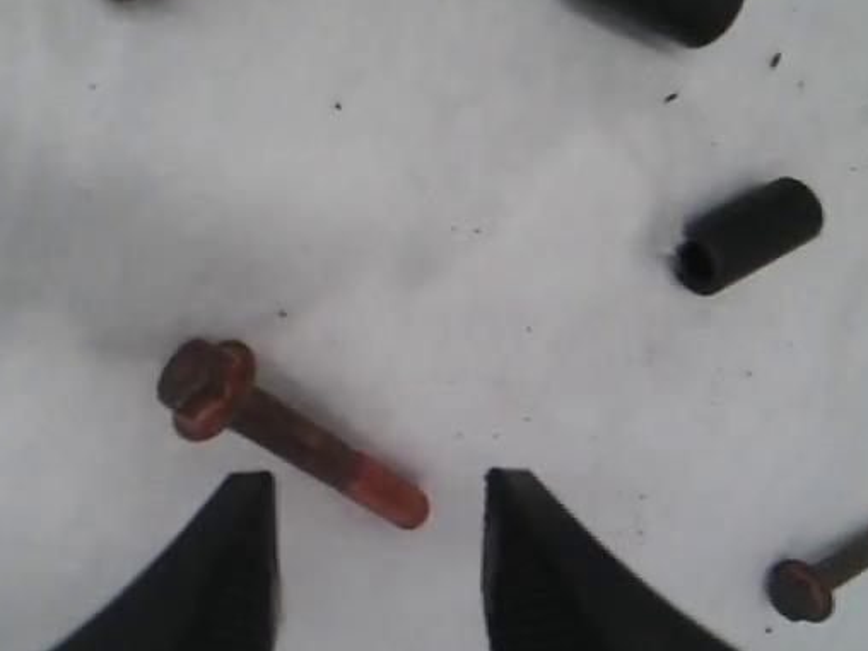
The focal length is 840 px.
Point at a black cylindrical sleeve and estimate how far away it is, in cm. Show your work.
Pixel: (745, 236)
Edges: (726, 200), (763, 267)
Apparent span = √((763 − 726)² + (267 − 200)²) = 77 px
Real span ≈ 1.9 cm
Distance from the camera = focal length × real span ÷ apparent span = 840 × 1.9 ÷ 77 = 20.7 cm
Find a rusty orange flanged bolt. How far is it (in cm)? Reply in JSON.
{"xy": [287, 436], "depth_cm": 17.2}
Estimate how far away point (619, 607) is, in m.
0.081
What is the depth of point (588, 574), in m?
0.087
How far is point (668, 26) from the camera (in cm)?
17.7
